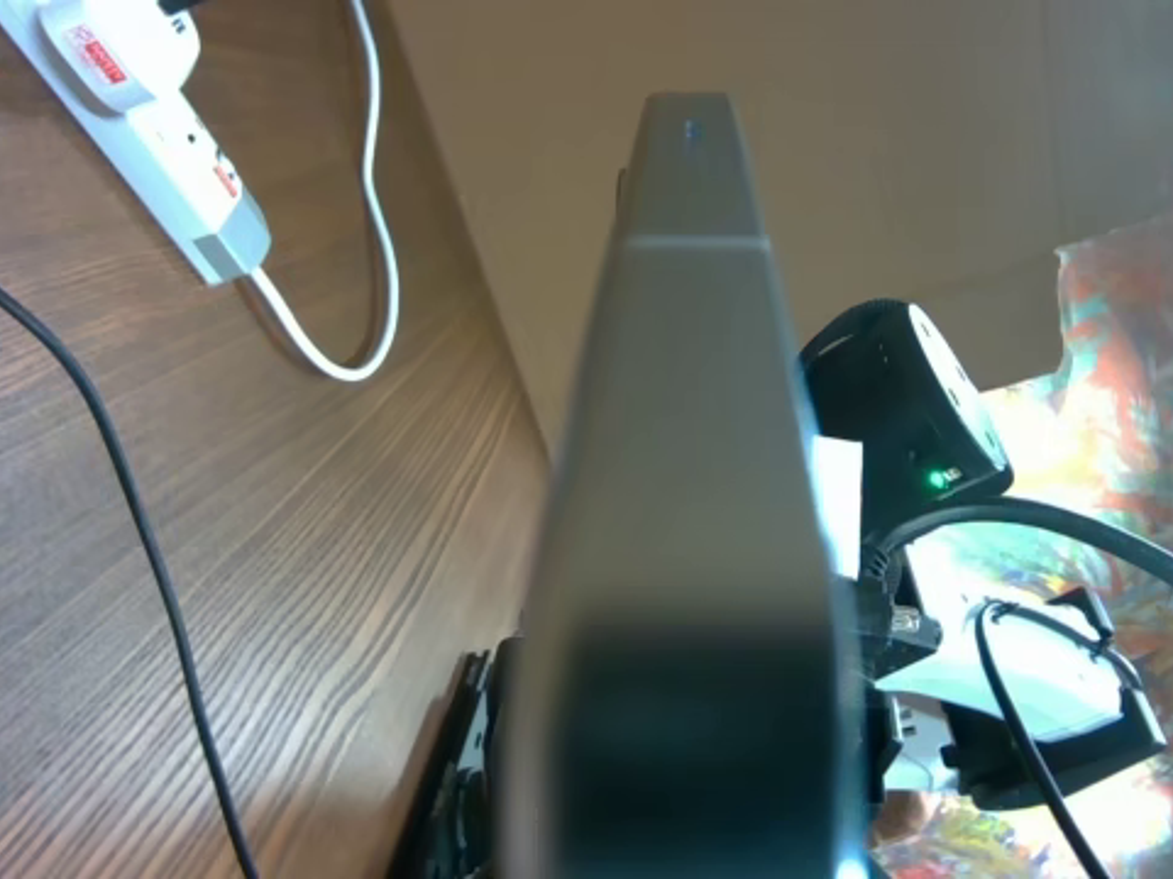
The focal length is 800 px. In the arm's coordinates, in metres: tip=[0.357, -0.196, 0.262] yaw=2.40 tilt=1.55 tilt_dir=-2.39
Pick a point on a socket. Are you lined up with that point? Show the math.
Socket: at (138, 98)
Spot straight below the gripper: left of the image
Offset right in the image ≈ -0.096 m, after correcting for the viewing angle (in raw pixels, the point is right of the landing spot)
Offset up in the image ≈ 0.328 m
Image right, in the arm's axes = (cos(yaw), sin(yaw)) = (cos(2.40), sin(2.40)) = (-0.737, 0.675)
Image up, in the arm's axes = (-sin(yaw), cos(yaw)) = (-0.675, -0.737)
Move = offset right * image right + offset up * image up = -0.096 * (-0.737, 0.675) + 0.328 * (-0.675, -0.737) = (-0.151, -0.307) m
Target = tip + move = (0.357, -0.196) + (-0.151, -0.307) = (0.206, -0.503) m
Distance to move = sqrt((-0.151)^2 + (-0.307)^2) = 0.342 m
Lined up (within 0.02 m)? 0.342 >= 0.02, so no
